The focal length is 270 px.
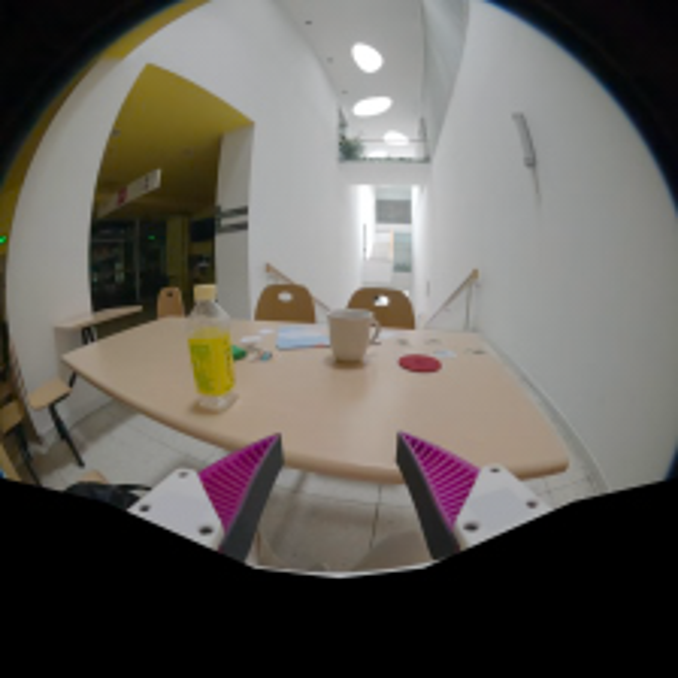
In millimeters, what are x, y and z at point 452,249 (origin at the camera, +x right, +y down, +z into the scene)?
(2270, -1770, 4776)

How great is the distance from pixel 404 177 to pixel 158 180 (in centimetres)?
686.1

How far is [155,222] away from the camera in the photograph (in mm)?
7092

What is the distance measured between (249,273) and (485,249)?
340.1 cm

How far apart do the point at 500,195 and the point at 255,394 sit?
11.009ft

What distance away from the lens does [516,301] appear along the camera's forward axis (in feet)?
7.654

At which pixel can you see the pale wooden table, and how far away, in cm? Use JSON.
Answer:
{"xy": [334, 419], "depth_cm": 33.4}

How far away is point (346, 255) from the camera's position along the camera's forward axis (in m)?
8.081

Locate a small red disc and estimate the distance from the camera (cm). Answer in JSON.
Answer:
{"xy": [419, 364], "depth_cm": 51.3}

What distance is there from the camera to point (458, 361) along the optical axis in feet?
1.761

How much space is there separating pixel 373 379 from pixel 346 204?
28.095 feet

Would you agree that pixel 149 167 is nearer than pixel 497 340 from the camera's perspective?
No

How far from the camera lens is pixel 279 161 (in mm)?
3864

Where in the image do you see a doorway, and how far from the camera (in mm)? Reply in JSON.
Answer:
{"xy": [391, 237], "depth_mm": 7904}

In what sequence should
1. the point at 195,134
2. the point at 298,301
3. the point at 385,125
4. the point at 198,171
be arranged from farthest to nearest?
the point at 385,125 → the point at 198,171 → the point at 195,134 → the point at 298,301

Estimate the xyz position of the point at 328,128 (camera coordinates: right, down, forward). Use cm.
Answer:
(-30.8, -587.9, 569.1)

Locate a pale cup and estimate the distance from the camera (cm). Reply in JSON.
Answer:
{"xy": [352, 337], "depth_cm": 50.3}

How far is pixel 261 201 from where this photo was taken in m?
3.643

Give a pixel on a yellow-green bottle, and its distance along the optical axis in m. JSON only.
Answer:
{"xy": [213, 367], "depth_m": 0.326}

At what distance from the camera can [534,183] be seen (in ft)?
5.083

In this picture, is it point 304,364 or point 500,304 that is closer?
point 304,364

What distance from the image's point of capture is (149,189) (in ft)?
8.286
